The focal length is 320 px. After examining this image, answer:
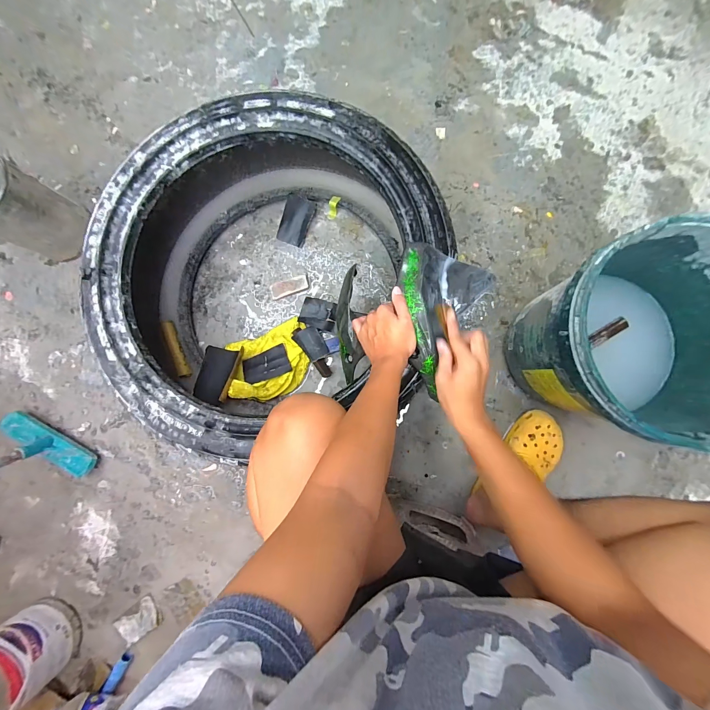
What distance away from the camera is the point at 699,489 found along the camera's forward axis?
691 millimetres

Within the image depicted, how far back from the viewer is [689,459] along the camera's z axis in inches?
27.30

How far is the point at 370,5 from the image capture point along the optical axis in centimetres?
84.6

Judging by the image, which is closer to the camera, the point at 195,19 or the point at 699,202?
the point at 699,202

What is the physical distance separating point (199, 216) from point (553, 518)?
0.903 meters

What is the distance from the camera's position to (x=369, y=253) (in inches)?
30.79

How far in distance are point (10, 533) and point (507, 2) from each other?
183.9 centimetres

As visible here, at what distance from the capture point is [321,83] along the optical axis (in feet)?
2.765

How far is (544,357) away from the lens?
0.548 metres

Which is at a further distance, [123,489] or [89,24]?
[89,24]

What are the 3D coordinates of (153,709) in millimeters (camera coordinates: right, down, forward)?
(-92, 162, 145)

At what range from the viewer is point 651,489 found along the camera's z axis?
0.709 metres

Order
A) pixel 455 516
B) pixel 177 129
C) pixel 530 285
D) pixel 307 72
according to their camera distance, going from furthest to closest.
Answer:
1. pixel 307 72
2. pixel 530 285
3. pixel 455 516
4. pixel 177 129

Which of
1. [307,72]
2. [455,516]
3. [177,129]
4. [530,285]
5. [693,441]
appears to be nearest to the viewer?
[693,441]

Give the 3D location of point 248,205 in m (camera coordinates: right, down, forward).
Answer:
(-0.266, -0.373, 0.790)

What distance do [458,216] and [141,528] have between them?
3.559 ft

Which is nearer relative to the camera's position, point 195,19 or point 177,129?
point 177,129

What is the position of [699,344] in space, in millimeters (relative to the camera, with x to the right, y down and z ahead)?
(602, -19, 554)

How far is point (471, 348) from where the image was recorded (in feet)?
1.444

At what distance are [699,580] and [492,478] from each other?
202mm

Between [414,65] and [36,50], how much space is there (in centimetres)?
110.3

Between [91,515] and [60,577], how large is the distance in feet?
0.541

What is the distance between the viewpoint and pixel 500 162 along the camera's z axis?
781mm
